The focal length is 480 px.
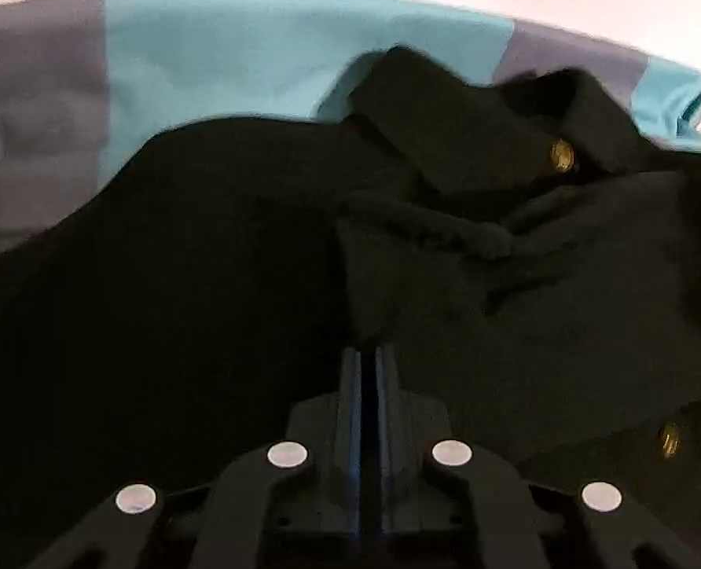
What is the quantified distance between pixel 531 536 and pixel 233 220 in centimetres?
15.2

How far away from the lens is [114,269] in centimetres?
15.6

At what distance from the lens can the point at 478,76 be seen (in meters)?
0.304

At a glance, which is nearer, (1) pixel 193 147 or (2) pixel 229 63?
(1) pixel 193 147

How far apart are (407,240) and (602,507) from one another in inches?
5.35

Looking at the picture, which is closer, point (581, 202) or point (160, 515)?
point (160, 515)

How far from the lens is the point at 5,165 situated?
187 mm

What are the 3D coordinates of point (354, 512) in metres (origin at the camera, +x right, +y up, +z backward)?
(0.000, -0.037, -0.072)

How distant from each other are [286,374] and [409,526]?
0.284 feet

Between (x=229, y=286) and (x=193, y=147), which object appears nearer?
(x=229, y=286)

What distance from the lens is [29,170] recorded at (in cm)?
18.6

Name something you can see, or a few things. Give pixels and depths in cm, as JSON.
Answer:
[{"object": "large black coat", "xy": [221, 295], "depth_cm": 16.1}]

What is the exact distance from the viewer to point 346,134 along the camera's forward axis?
232 mm

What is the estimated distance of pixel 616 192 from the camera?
0.674 feet

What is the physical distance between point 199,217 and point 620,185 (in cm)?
19.6

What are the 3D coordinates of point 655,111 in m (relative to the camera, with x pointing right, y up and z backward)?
(0.308, 0.167, -0.390)

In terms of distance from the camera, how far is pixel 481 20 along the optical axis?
27.4cm

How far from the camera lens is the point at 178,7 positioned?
0.686 feet
